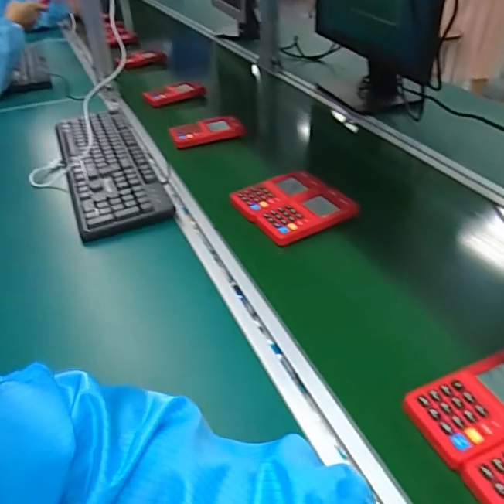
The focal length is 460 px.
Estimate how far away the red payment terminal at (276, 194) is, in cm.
69.9
